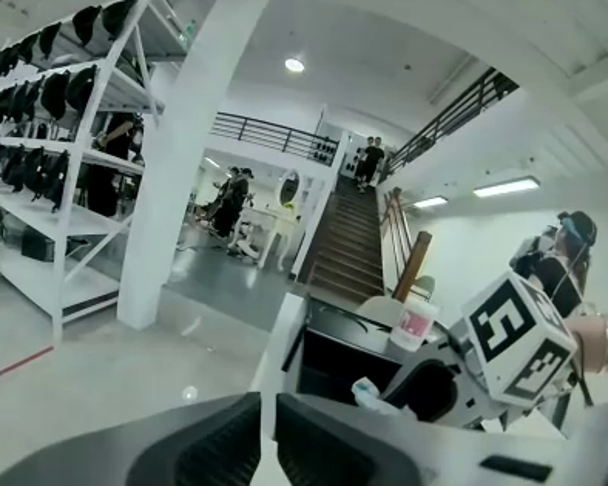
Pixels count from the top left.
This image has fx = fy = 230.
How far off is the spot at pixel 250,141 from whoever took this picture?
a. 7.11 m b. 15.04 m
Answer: a.
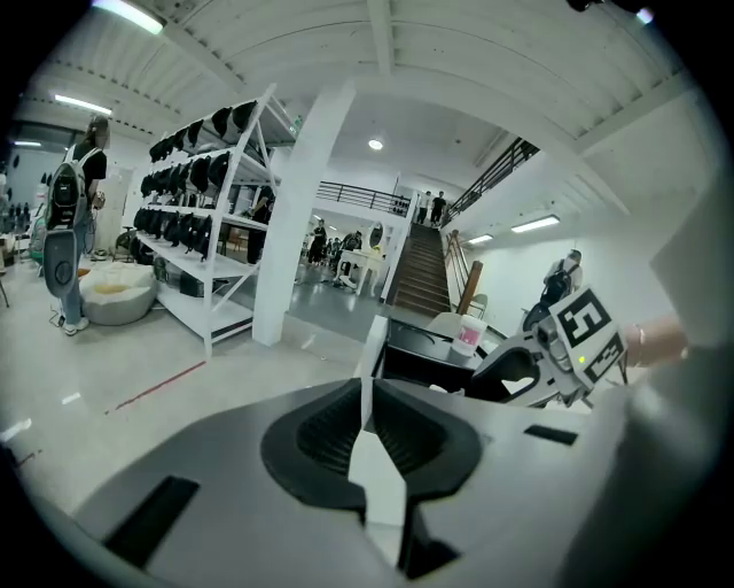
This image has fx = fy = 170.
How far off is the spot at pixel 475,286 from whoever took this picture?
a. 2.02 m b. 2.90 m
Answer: b.
